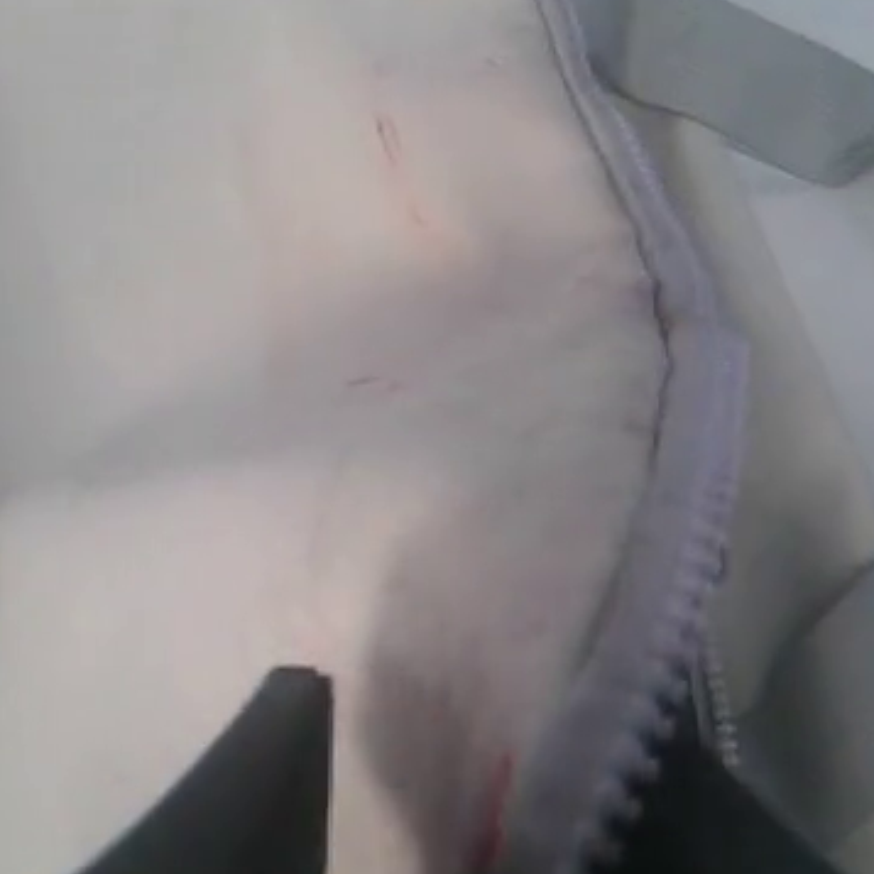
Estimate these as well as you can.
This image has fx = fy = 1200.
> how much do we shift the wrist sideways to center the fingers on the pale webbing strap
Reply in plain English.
Around 0.094 metres to the right.
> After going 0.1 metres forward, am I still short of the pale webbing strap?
Yes.
